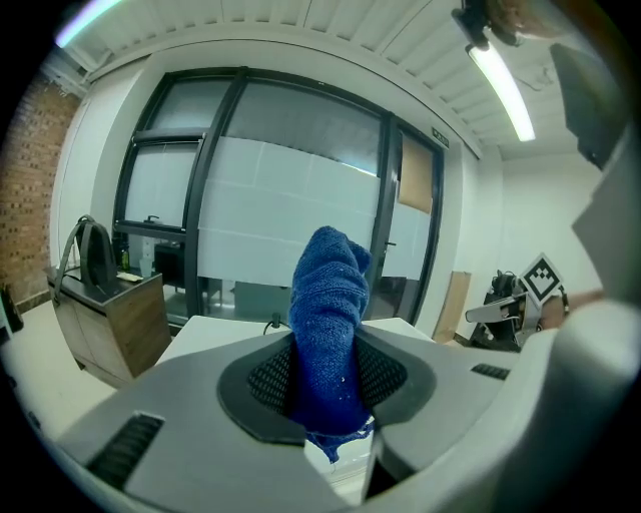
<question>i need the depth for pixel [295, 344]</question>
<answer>87 mm.</answer>
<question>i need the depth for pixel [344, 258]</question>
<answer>101 mm.</answer>
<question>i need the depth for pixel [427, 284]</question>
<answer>1690 mm.</answer>
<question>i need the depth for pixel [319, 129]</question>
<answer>1119 mm.</answer>
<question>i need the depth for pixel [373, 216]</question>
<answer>1389 mm.</answer>
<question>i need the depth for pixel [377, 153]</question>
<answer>1308 mm.</answer>
